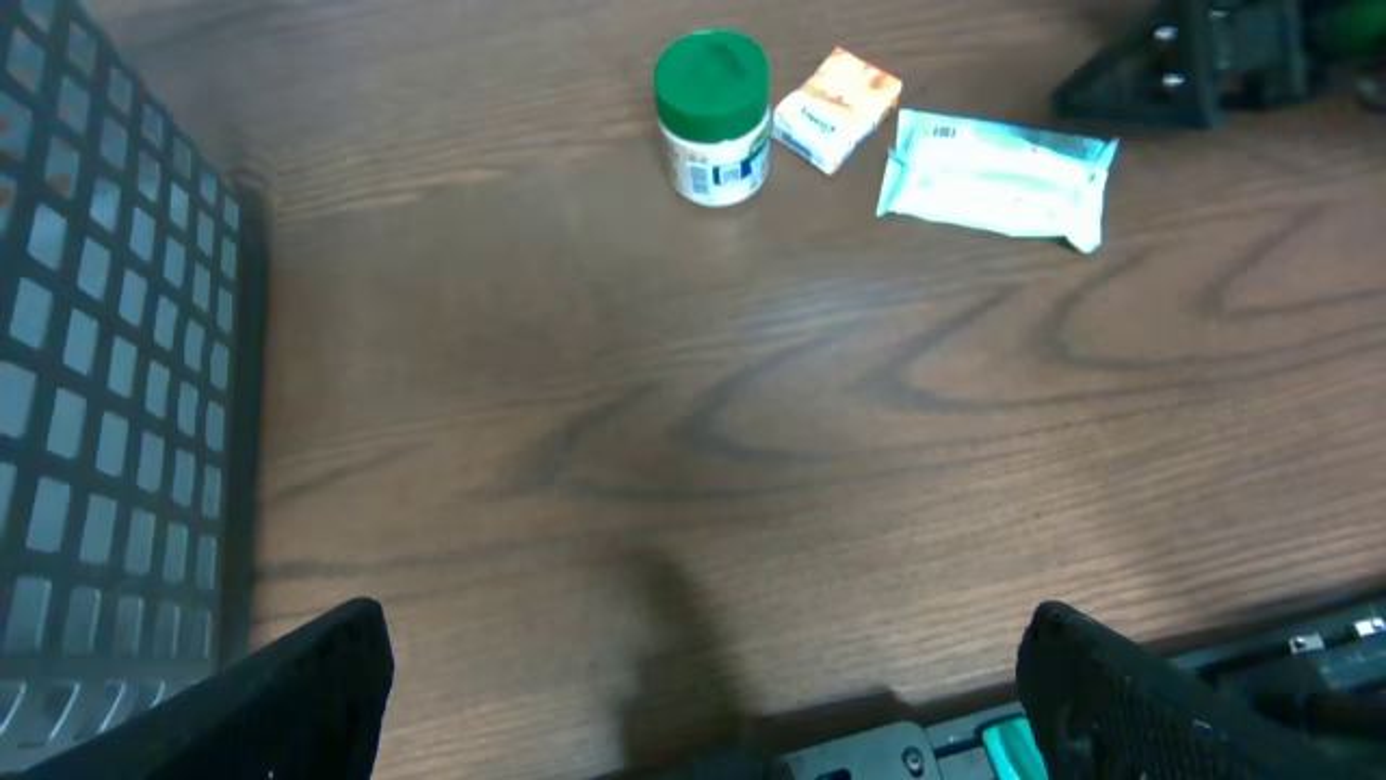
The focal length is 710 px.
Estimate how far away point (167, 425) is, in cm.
32.4
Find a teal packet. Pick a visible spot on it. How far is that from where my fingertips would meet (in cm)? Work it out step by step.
Where the fingertips would meet: pixel (691, 639), depth ~ 9.5 cm
Teal packet: pixel (1008, 180), depth ~ 42.7 cm
Ahead = object depth - fingertip depth = 42.7 - 9.5 = 33.2 cm
Right of the fingertips ~ 19.0 cm
Down from the fingertips ~ -16.2 cm
Straight-line distance = sqrt(ahead**2 + right**2 + down**2) = sqrt(33.2**2 + 19.0**2 + (-16.2)**2) = 41.5 cm
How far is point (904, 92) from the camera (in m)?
0.480
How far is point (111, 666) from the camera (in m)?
0.264
